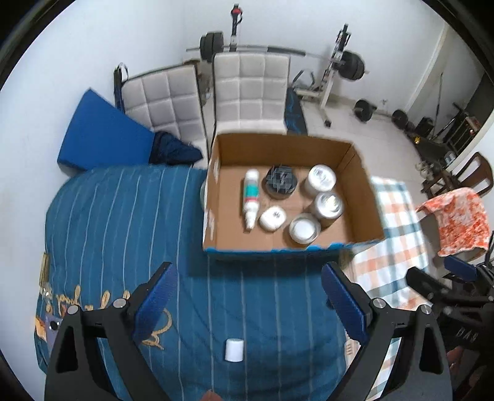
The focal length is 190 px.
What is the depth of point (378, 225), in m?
0.320
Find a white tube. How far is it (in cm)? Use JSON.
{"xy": [251, 197], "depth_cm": 40.3}
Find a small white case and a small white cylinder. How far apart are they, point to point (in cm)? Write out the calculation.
Small white case: at (272, 218), depth ≈ 39.7 cm
Small white cylinder: at (234, 350), depth ≈ 27.4 cm
Offset across the image ≈ 25.0 cm
Depth offset = 39.7 - 27.4 = 12.3 cm
Straight-line distance = √(offset across the image² + depth offset²) = √(25.0² + 12.3²) = 27.9 cm
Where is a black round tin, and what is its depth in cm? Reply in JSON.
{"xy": [280, 182], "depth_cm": 43.0}
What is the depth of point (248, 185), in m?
0.416
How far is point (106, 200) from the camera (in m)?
0.391
